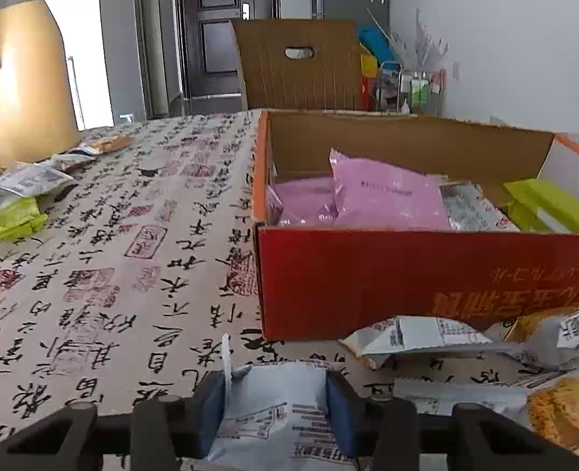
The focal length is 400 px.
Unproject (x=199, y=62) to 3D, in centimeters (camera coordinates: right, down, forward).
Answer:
(-101.8, -202.8, 428.5)

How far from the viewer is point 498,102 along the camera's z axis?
1.424 metres

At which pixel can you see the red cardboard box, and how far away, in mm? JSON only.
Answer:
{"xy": [445, 283], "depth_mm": 187}

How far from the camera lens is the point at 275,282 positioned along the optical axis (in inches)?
7.31

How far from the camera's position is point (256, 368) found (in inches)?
5.50

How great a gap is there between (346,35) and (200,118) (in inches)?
28.77

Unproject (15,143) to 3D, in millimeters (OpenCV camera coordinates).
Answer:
(-392, -145, 476)

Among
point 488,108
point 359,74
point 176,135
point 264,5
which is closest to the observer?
point 176,135

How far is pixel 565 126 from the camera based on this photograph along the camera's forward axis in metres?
1.030

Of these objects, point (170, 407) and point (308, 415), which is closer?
point (170, 407)

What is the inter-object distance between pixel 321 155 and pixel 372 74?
222.9cm

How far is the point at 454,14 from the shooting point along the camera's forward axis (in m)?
1.682

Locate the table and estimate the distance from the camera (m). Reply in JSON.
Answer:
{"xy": [80, 300], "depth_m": 0.238}

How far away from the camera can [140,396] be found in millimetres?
174

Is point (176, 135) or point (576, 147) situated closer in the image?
point (576, 147)

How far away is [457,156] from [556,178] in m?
0.120

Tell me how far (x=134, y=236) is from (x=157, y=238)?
22 millimetres

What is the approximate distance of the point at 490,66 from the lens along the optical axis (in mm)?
1447

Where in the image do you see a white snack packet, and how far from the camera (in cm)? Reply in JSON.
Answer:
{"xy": [278, 420], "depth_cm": 12.2}

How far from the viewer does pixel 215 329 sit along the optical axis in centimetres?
21.7
